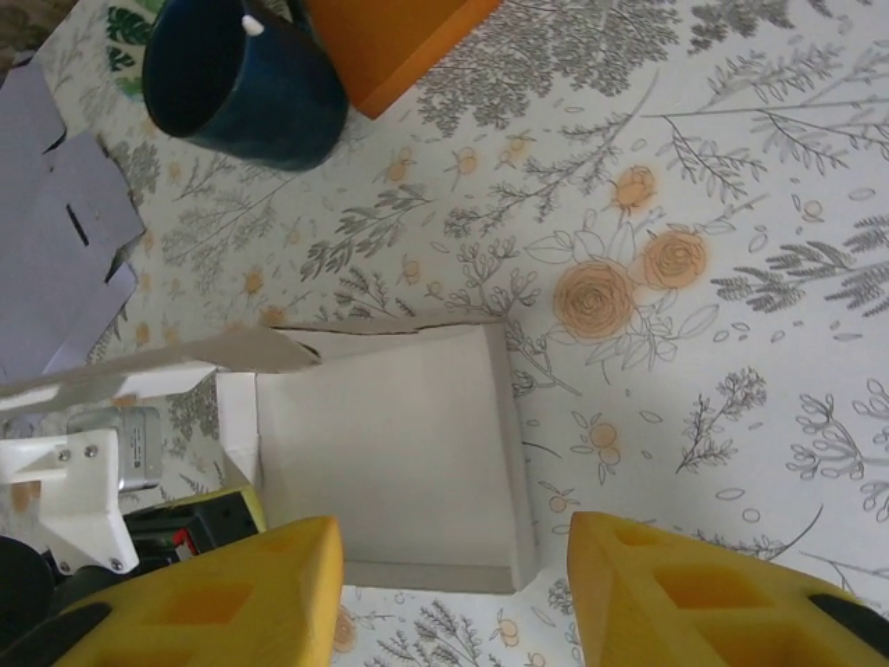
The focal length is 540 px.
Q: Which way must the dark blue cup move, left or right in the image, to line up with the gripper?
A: Right
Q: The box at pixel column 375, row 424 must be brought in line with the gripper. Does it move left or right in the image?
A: Right
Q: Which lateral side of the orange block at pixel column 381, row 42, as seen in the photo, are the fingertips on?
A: Right
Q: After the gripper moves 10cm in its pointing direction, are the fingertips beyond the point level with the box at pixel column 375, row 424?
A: Nope
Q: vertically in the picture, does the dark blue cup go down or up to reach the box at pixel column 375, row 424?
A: Down
